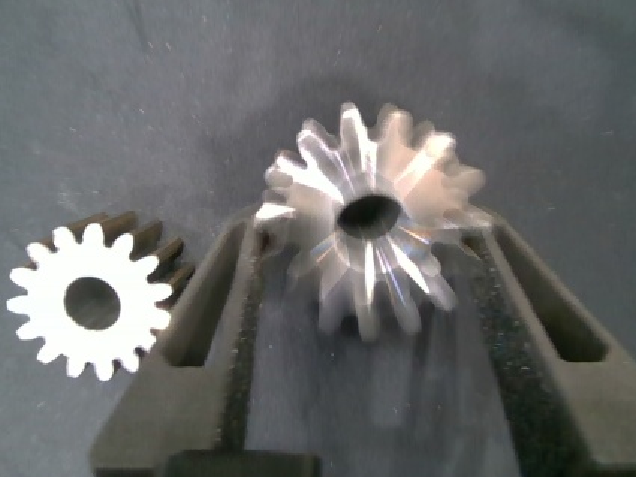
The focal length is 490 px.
What is the distance between the point at (252, 53) and the smaller gear at (92, 299), measured point to point, in cm? Reply in plain English.
roughly 8.1 cm
what depth is the smaller gear at (92, 299) at
Measure in cm. Reply in plain English.
Looks like 12.9 cm.
Tell me whether the point at (252, 53) is closer to the camera than the point at (121, 459). Reply YES or NO.
NO
Work out how far the point at (585, 420) is from the camera's viewpoint. Measure in cm. Reply in plain English.
I'd say 6.7 cm.
Estimate how far the point at (612, 325) lies from the point at (463, 138) in the physical scene. Measure in cm. Reply in plain English.
Estimated: 7.7 cm.
The point at (463, 138) closer than 8 cm to the lens? Reply YES or NO.
NO
Need to know the nearer one: the point at (612, 325) or the point at (59, 317). Reply in plain English.
The point at (59, 317), it seems.
Work out how far the point at (341, 5) is from the camera's viewpoint. Measure in cm. Reply in plain English.
Maybe 13.5 cm.
